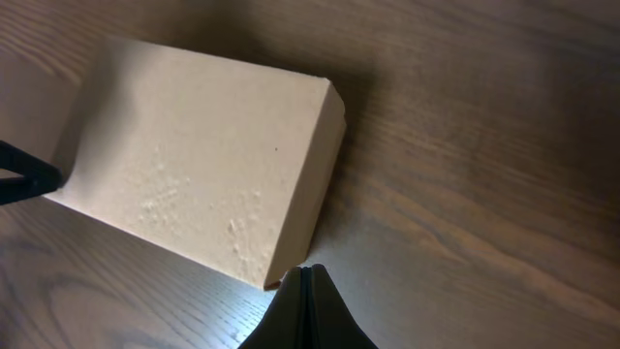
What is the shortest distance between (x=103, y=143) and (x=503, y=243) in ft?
1.042

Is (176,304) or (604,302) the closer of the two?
(604,302)

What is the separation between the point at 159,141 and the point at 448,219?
0.234 meters

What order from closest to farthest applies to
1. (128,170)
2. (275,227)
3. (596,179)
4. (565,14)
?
(275,227)
(128,170)
(596,179)
(565,14)

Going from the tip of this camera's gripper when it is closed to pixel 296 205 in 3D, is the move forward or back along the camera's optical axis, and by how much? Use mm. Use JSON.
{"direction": "forward", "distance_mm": 106}

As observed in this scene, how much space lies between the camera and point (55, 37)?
404mm

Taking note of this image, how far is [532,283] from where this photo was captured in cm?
24.2

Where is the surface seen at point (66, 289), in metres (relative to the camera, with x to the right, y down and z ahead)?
(-0.262, 0.127, 0.339)

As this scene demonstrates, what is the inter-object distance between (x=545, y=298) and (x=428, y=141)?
0.151 meters

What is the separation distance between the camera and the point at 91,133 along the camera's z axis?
0.232 metres

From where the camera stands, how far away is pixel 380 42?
0.302 m

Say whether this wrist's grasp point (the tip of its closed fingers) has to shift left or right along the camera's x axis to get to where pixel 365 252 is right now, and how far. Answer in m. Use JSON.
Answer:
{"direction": "right", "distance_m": 0.051}

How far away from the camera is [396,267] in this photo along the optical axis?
0.267 metres

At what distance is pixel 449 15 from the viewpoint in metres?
0.291

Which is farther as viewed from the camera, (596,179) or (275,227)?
(596,179)

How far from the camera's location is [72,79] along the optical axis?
15.18 inches

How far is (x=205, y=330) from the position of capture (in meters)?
0.296

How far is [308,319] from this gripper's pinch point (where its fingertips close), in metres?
0.021

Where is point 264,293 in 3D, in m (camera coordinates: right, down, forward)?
(-0.039, 0.111, 0.289)

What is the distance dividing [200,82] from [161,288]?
0.703 feet

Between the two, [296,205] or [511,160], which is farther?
[511,160]

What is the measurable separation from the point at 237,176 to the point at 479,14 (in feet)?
0.866

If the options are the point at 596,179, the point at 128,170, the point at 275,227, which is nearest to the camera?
the point at 275,227

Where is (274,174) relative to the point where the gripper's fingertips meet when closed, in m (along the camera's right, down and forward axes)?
(-0.020, -0.034, 0.100)

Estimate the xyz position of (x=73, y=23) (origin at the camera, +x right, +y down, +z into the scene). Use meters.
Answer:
(-0.302, -0.193, 0.401)

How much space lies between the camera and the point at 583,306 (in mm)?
232

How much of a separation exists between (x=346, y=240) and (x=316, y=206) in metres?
0.047
